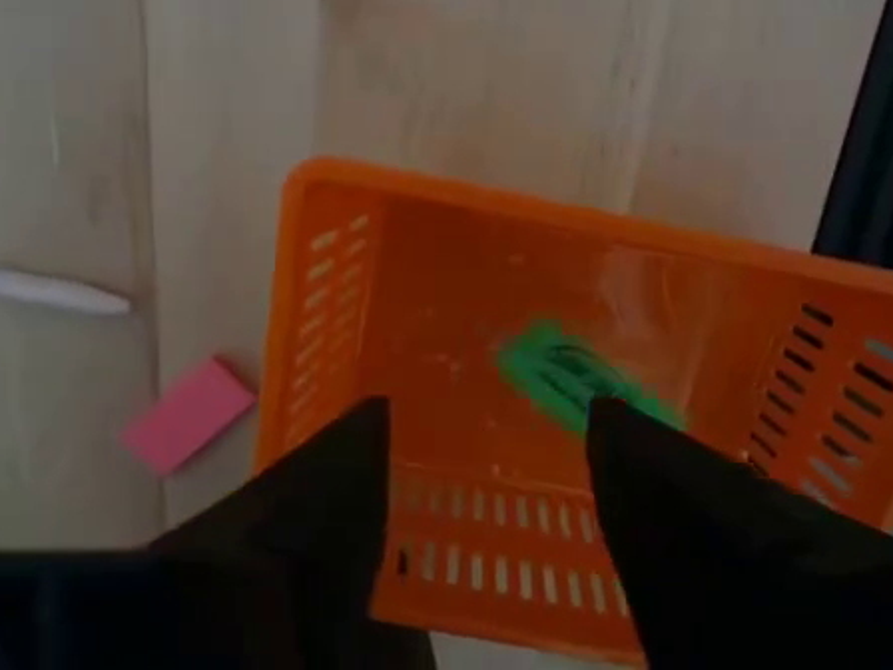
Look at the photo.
how wide the pink eraser near (206,399) is? Answer: about 21 millimeters
how far is the green eraser near (557,371) from the pink eraser near (206,399) in real life Answer: about 115 millimeters
